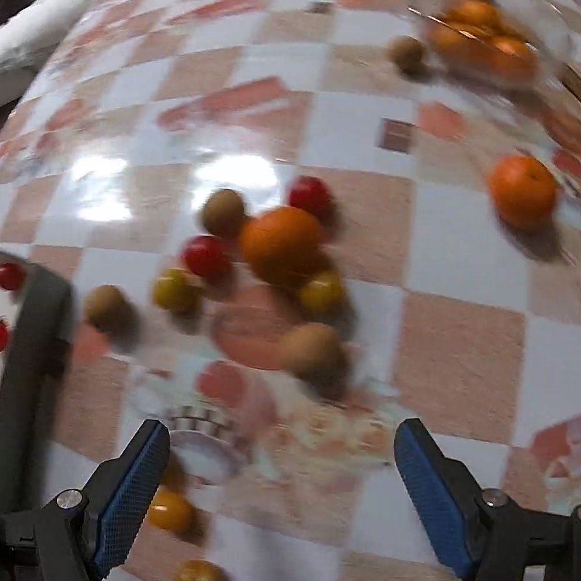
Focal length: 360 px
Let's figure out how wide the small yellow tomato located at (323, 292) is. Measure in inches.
approximately 0.8 in
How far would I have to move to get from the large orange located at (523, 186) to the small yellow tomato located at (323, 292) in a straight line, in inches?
approximately 4.3 in
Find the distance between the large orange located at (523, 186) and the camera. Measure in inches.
approximately 5.2 in
